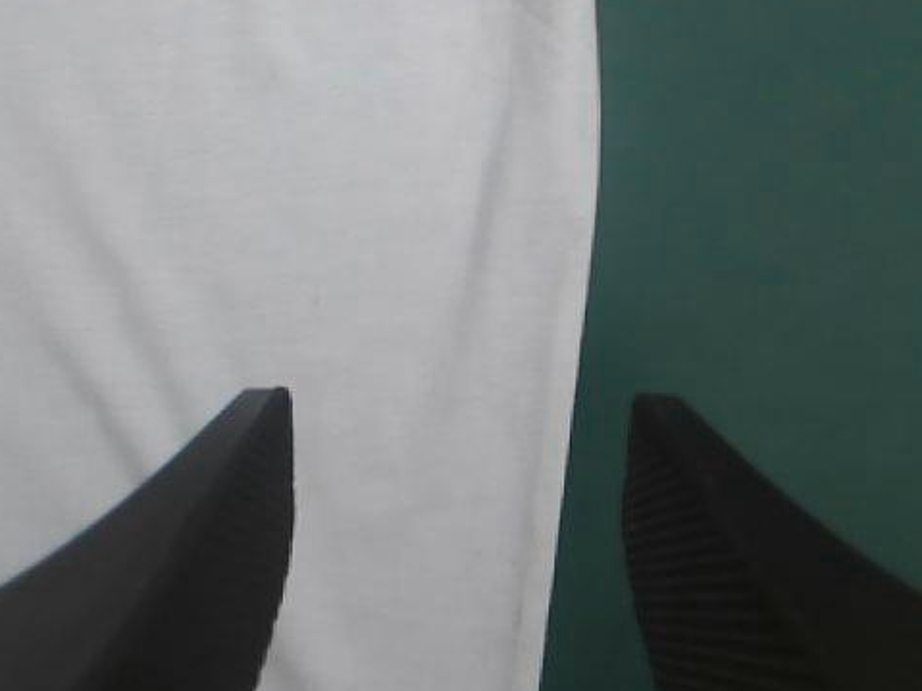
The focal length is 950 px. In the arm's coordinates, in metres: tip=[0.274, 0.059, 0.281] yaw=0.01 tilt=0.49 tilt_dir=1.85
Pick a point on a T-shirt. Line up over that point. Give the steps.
T-shirt: at (181, 83)
Spot straight below the gripper: (528, 370)
Offset right in the picture ≈ -0.122 m
Offset up in the picture ≈ 0.096 m
Picture right, in the arm's axes = (cos(yaw), sin(yaw)) = (cos(0.01), sin(0.01)) = (1.000, 0.010)
Picture up, in the arm's axes = (-sin(yaw), cos(yaw)) = (-0.010, 1.000)
Move = offset right * picture right + offset up * picture up = -0.122 * (1.000, 0.010) + 0.096 * (-0.010, 1.000) = (-0.123, 0.095) m
New position = tip + move = (0.274, 0.059) + (-0.123, 0.095) = (0.151, 0.154) m
Distance to move = sqrt((-0.123)^2 + 0.095^2) = 0.155 m
Lined up before the move (within 0.02 m)? 0.155 >= 0.02, so no
